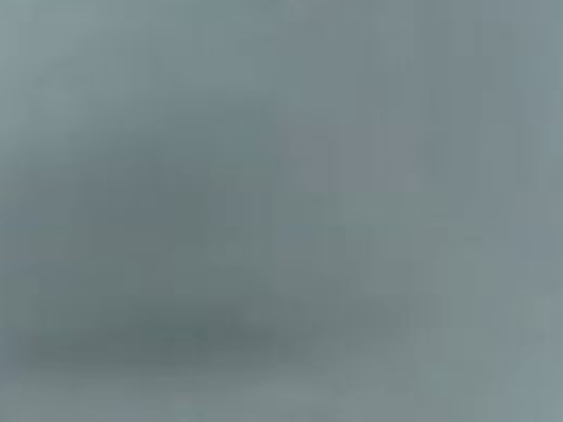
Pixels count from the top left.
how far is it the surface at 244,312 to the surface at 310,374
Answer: 50 millimetres
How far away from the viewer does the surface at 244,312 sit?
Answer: 239 millimetres
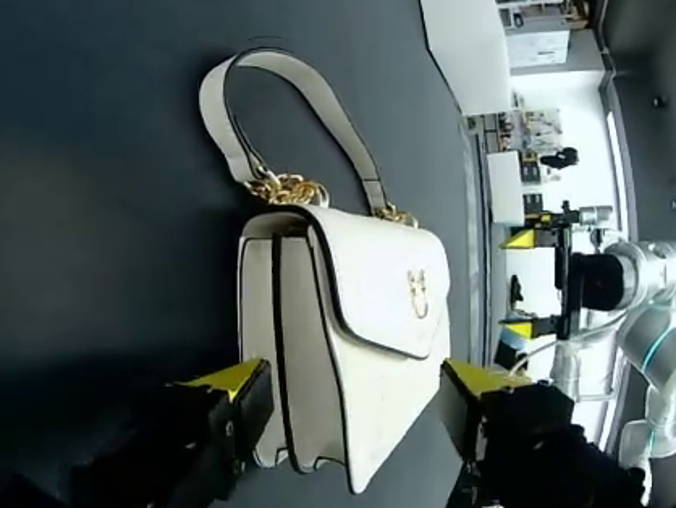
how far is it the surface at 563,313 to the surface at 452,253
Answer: 261 millimetres
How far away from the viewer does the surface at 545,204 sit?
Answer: 3986 millimetres
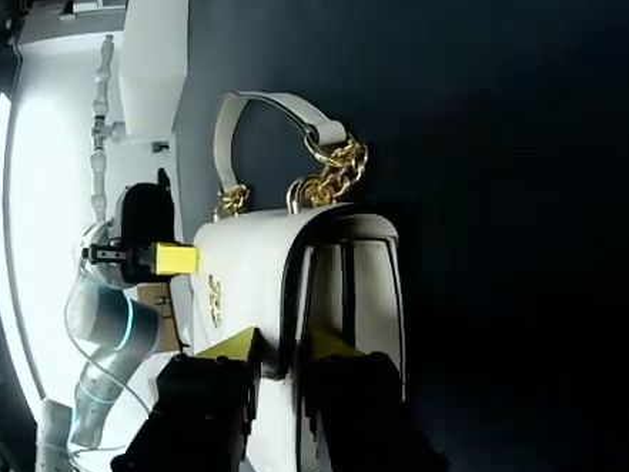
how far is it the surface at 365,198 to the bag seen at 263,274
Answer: 52 millimetres
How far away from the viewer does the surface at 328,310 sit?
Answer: 108 millimetres
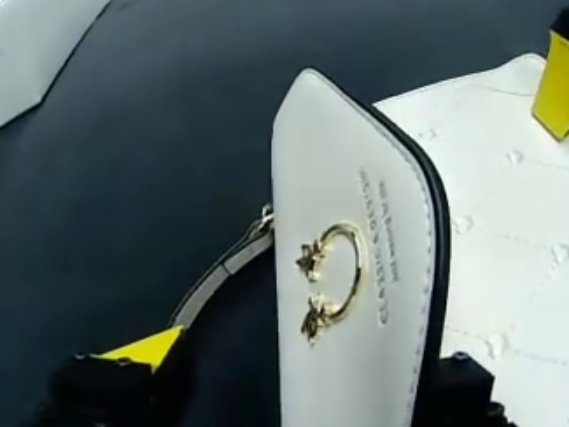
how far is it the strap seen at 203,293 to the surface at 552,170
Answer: 181 millimetres
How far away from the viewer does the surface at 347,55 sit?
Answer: 285 millimetres
